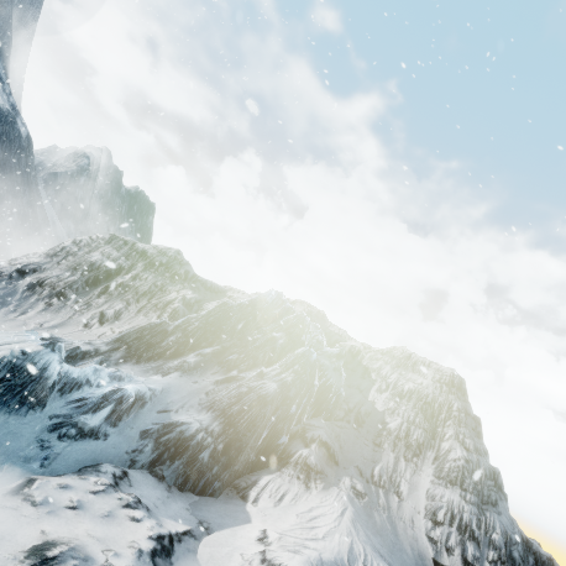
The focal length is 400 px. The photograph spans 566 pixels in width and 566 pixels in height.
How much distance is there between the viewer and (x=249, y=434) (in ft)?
29.3

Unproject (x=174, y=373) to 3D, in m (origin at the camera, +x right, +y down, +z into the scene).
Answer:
(-2.67, 2.33, 10.24)

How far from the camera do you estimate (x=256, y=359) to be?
1178 cm

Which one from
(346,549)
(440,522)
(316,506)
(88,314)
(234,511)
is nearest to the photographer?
(346,549)

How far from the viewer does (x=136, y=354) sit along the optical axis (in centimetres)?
1097

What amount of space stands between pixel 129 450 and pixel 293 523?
3.39 meters

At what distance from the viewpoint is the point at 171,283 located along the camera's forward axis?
54.8ft

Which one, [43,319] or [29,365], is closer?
[29,365]

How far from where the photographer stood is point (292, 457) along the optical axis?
29.5 ft

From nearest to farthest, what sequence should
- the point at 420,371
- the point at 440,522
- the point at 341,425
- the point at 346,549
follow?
the point at 346,549
the point at 440,522
the point at 341,425
the point at 420,371

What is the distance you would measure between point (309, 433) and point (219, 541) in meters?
3.77

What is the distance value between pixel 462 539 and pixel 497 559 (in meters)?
0.94

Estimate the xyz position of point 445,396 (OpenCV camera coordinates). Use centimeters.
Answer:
(535, 373, 1226)

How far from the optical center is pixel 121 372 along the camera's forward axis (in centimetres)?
911

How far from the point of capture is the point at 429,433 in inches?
439

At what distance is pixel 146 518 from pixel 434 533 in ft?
22.3

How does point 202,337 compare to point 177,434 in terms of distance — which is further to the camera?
point 202,337

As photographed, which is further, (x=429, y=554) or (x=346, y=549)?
(x=429, y=554)

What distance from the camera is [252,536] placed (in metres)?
6.65

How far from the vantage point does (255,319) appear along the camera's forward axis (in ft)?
43.7

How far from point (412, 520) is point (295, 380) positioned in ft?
14.7

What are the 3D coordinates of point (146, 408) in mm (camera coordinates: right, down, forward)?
(-2851, 2700, 8636)

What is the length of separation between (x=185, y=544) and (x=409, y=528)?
18.3 feet
